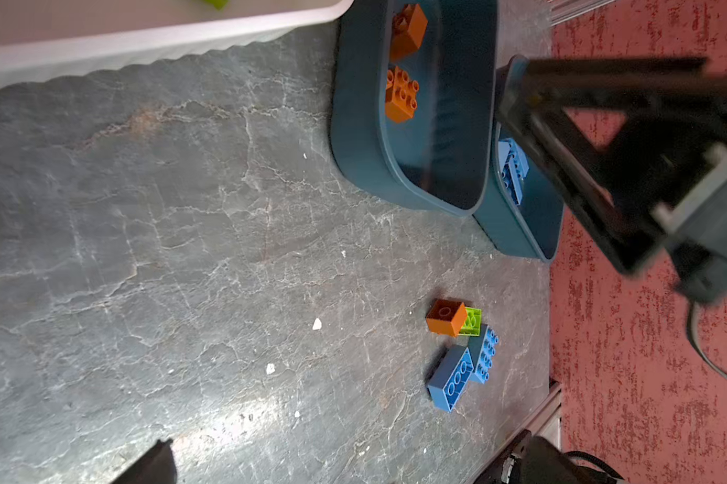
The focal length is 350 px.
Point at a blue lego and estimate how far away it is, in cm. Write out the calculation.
Pixel: (449, 378)
Opposite edges: (435, 405), (465, 347)
Span in the image = √((465 - 435)² + (405 - 347)²) = 65 px
Physical span ≈ 6.9 cm
Distance = focal length × physical span / span in the image = 350 × 6.9 / 65 = 37.2 cm
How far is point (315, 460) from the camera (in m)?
0.279
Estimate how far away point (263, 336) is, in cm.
24.4
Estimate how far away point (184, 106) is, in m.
0.204
